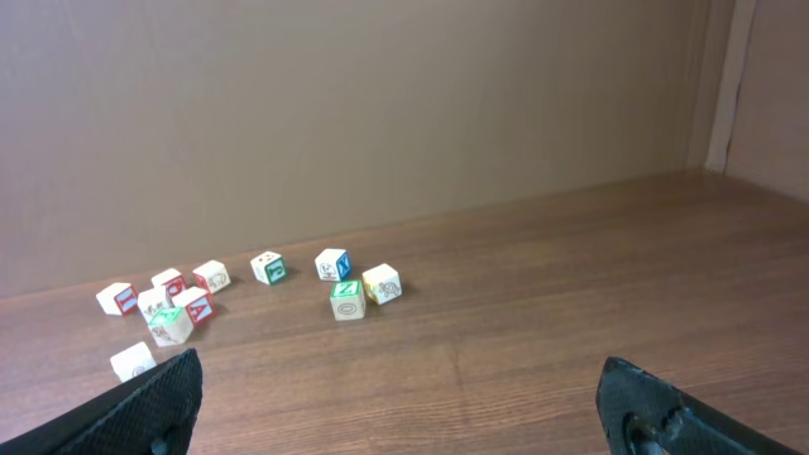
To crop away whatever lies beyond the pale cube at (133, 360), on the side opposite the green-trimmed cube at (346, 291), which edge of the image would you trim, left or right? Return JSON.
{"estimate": "left"}
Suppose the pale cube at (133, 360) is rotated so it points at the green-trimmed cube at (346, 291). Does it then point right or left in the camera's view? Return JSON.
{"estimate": "right"}
